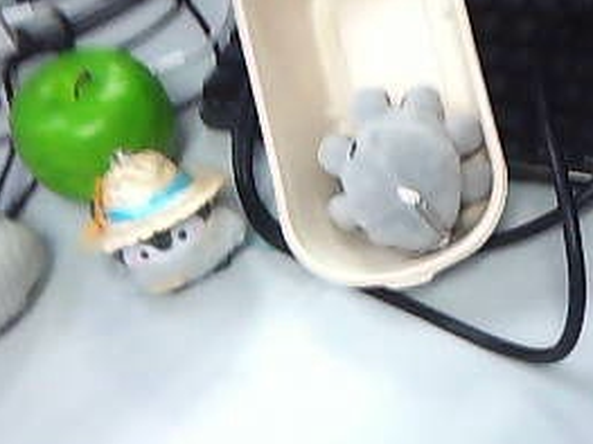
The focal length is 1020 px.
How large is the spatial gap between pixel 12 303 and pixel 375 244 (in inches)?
7.12

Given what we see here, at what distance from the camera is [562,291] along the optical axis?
49.0 cm

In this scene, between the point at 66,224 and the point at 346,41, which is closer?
the point at 346,41

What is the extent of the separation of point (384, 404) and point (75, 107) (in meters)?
0.213

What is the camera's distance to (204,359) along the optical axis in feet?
1.694

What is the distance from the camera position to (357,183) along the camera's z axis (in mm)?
468

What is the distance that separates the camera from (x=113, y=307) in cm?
54.5

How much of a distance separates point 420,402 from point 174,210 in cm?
14.5

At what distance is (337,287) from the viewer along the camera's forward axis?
522 millimetres

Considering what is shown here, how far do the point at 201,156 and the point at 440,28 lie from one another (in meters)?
0.163

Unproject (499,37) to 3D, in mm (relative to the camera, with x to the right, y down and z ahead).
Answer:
(108, -99, 535)

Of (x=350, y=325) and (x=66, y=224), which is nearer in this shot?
(x=350, y=325)

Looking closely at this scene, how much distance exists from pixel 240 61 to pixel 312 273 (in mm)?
132

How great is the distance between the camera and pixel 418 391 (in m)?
0.480

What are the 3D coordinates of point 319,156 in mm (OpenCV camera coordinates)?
(11, -32, 505)

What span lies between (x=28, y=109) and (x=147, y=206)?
0.094m

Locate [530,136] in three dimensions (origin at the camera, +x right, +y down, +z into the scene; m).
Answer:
(0.117, -0.042, 0.503)

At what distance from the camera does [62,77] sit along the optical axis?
0.546m

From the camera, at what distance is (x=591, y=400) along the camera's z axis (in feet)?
1.499

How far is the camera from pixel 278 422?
1.602ft
